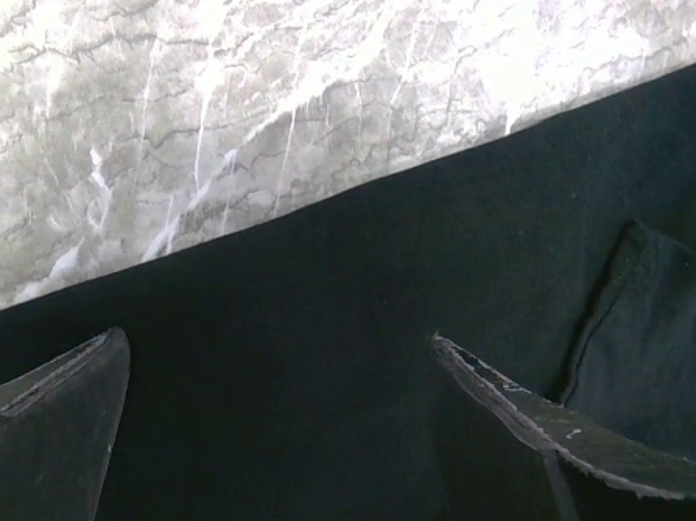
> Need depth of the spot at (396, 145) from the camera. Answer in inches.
About 7.4 in
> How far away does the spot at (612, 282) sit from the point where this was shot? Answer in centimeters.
About 24.3 cm
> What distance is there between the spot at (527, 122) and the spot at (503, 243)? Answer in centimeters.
About 4.4 cm
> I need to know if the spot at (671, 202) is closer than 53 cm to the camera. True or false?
True
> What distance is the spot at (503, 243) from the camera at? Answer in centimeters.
About 21.0 cm
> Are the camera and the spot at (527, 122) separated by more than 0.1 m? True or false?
True
